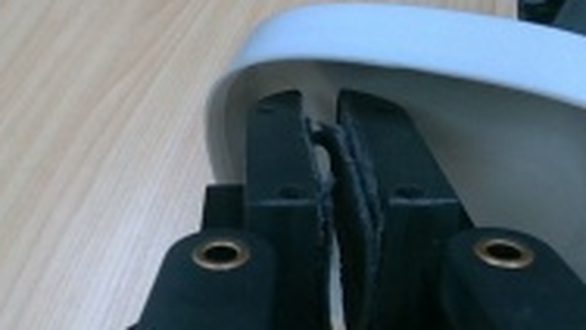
Q1. Point <319, 247> — depth? No need to be exact. Don't use digits.
A1. Three inches.

Q2. Is point <394, 51> or is point <176, 88> the farther one from the camera?
A2. Point <176, 88>.

Q3. How much distance separates the camera from point <528, 110>? No need to be exact. Don't use digits.
A3. Four inches.

Q4. From this vantage point, how far off is point <571, 85>? No need to be exact. Don't use digits.
A4. Three inches.

